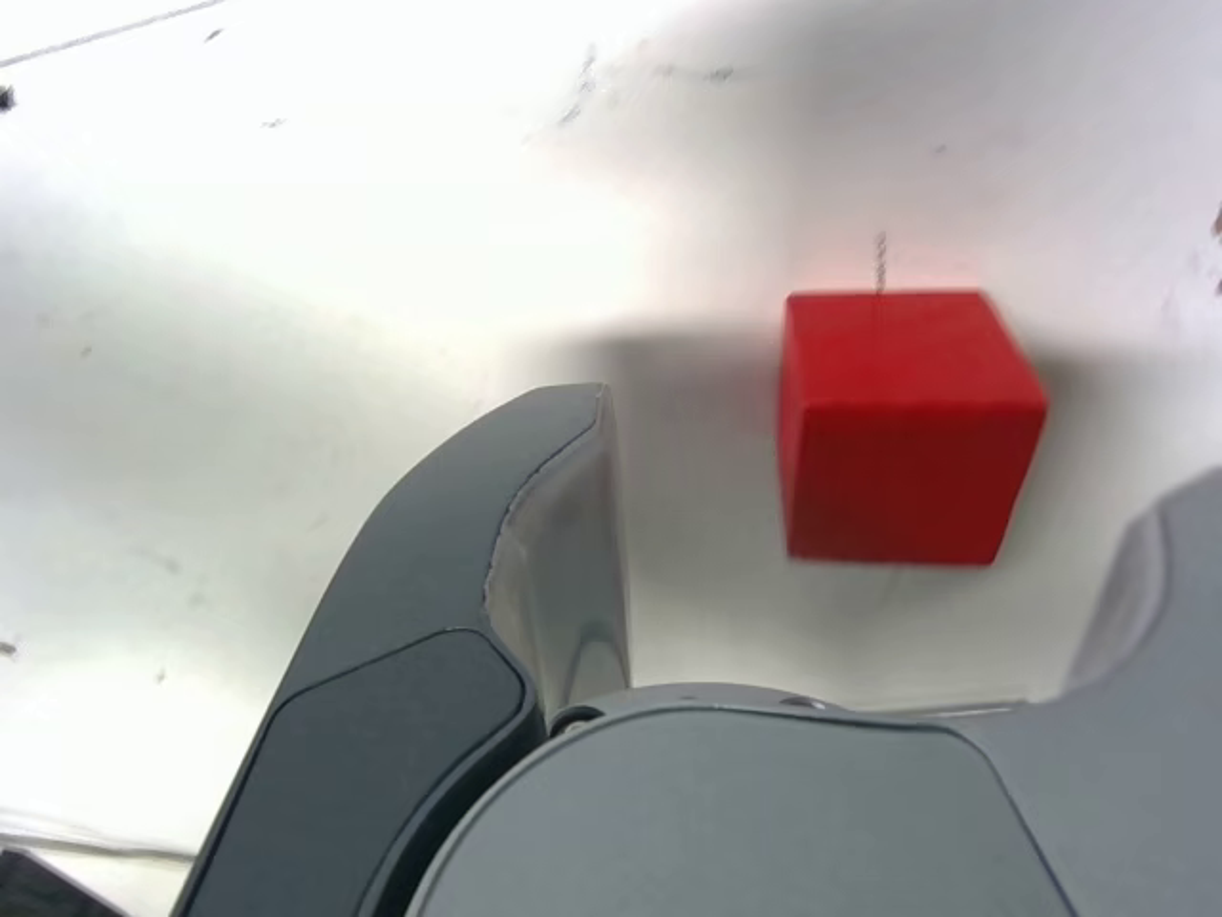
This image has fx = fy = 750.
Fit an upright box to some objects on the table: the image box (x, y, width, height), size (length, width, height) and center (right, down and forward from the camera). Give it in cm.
- red cube: [779, 292, 267, 272], [4.0, 3.6, 4.2], [5.3, -0.9, 14.6] cm

